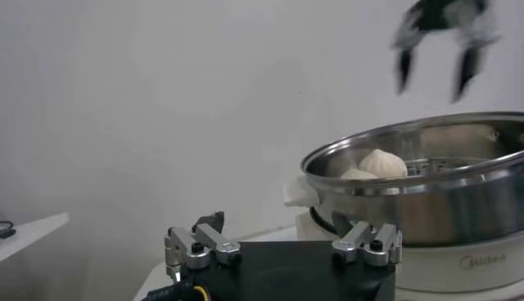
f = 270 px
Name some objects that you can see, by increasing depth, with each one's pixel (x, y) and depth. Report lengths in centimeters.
1. silver metal steamer pot: [464, 184]; 23.3 cm
2. white electric cooker base: [499, 262]; 25.2 cm

